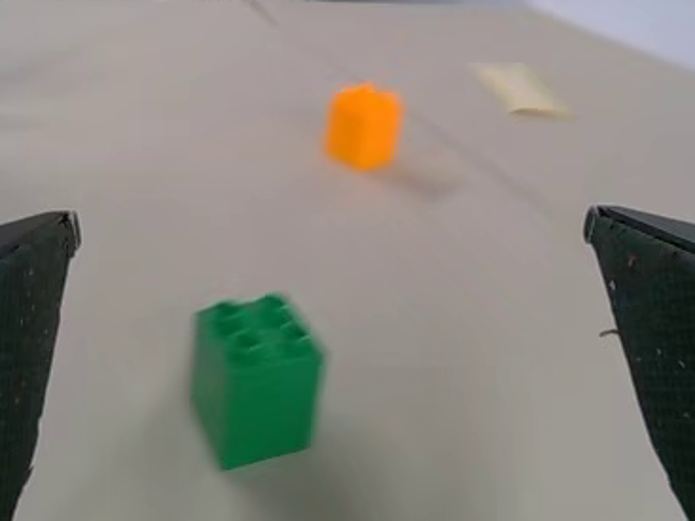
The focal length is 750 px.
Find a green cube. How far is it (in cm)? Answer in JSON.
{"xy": [258, 379], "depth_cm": 21.7}
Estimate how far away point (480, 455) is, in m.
0.243
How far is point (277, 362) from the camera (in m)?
0.218
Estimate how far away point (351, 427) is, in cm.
25.0
